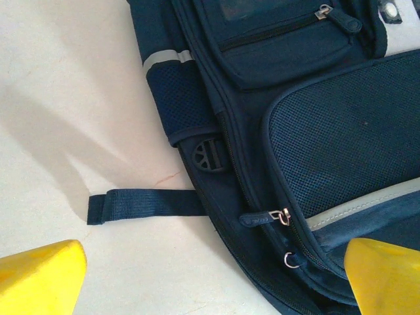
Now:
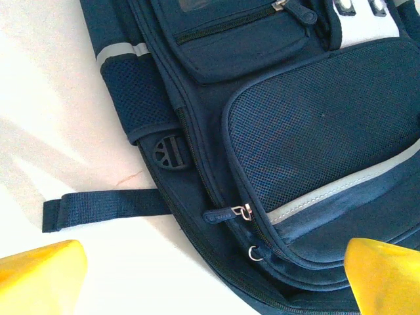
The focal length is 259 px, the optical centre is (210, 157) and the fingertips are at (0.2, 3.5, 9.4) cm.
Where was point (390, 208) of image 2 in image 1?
out of view
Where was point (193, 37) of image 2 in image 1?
[236, 44]
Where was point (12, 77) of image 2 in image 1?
[67, 81]
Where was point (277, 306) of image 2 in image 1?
[311, 314]
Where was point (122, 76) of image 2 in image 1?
[166, 81]
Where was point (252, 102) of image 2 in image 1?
[293, 108]
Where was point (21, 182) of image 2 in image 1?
[70, 177]
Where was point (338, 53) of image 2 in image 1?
[383, 61]
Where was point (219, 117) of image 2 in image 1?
[259, 122]
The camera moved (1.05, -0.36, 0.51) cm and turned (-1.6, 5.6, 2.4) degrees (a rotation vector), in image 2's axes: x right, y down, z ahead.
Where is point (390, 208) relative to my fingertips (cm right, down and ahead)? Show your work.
In image 1: out of view, so can't triangulate
Estimated depth ≈ 20.6 cm
Right of the camera ≈ 14.5 cm
Down from the camera ≈ 4.2 cm
From the fingertips = (right, down, depth) - fingertips = (14.5, 4.2, 20.6) - (0.2, 3.5, 9.4) = (14.3, 0.7, 11.2) cm
If I closed now, would that point be between the fingertips? no
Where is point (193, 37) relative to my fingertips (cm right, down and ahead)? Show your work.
In image 1: (236, 44)
Lens distortion: small
Without the rotation = (236, 44) rotated by (1.6, -5.6, -2.4) degrees = (206, 35)
Shift in x = 206 - 193 = 13 px
Pixels from centre = 206 - 210 = -4 px
Depth = (focal length × move right - pixels from centre × move ahead) / shift = (259 × 1.05 - (-4) × 0.51) / 13 = (271.95 - (-2.04)) / 13 = 273.99 / 13 = 21.1 cm
Right of the camera ≈ -1.3 cm
Down from the camera ≈ -9.9 cm
From the fingertips = (right, down, depth) - fingertips = (-1.3, -9.9, 21.1) - (0.2, 3.5, 9.4) = (-1.5, -13.4, 11.7) cm
If I closed now, would that point be between the fingertips? no
